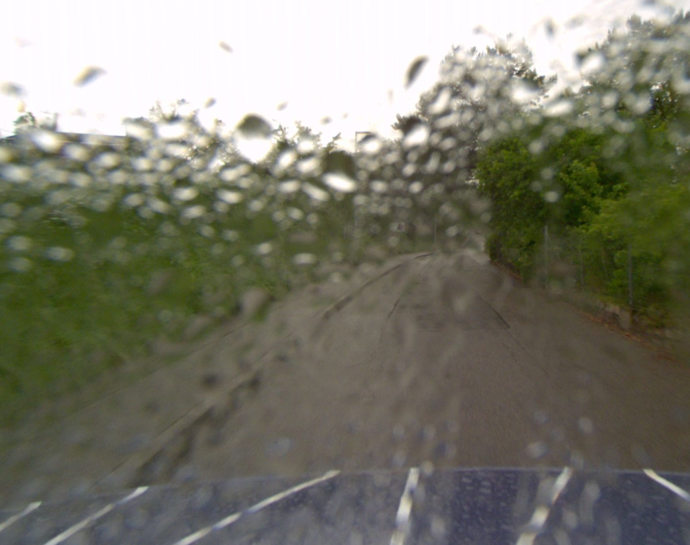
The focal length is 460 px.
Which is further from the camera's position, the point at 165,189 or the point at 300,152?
the point at 300,152

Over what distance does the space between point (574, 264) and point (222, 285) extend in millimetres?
7103

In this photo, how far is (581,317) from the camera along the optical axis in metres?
7.89

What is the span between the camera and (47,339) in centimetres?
528

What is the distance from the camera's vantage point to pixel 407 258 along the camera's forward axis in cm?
2920

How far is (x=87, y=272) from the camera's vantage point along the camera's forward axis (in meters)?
7.13

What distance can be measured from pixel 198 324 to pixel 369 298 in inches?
214

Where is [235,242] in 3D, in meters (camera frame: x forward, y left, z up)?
(12.81, 2.80, 0.83)

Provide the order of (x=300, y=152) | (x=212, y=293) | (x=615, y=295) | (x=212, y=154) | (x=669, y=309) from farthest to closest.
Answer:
1. (x=300, y=152)
2. (x=212, y=154)
3. (x=212, y=293)
4. (x=615, y=295)
5. (x=669, y=309)

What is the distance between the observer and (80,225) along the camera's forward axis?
28.0ft

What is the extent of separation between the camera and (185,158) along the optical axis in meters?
23.2

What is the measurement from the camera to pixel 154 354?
5.91 metres

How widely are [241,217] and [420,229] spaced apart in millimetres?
30312

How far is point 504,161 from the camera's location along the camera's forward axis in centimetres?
1112

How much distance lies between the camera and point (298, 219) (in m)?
20.3

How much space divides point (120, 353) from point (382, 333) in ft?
12.7

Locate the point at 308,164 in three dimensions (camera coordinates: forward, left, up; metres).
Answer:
(28.02, 2.02, 6.63)

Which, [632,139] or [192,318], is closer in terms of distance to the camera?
[192,318]

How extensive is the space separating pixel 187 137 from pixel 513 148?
15681 mm

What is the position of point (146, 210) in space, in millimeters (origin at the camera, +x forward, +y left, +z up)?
(10390, 4086, 1361)

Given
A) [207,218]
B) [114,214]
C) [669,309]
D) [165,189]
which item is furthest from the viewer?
[207,218]

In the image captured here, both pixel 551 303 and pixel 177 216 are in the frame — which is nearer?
pixel 551 303

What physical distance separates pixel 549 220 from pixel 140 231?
10.1 metres
